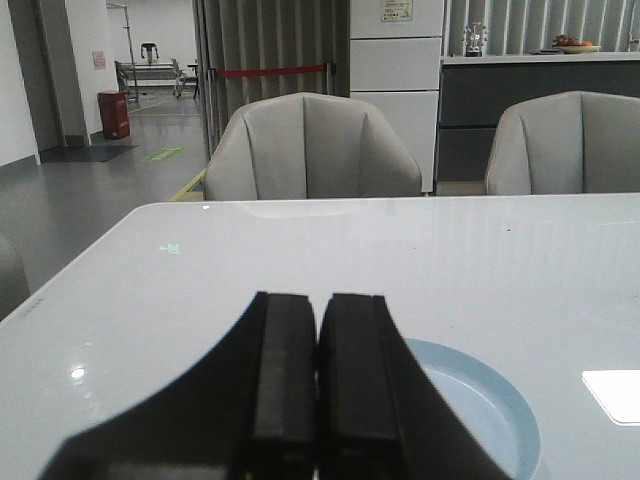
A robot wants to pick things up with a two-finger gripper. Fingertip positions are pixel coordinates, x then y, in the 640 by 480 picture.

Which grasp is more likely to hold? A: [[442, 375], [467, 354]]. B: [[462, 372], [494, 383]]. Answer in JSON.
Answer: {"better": "A", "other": "too_narrow"}

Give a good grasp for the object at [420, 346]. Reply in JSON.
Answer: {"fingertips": [[456, 391], [481, 354]]}

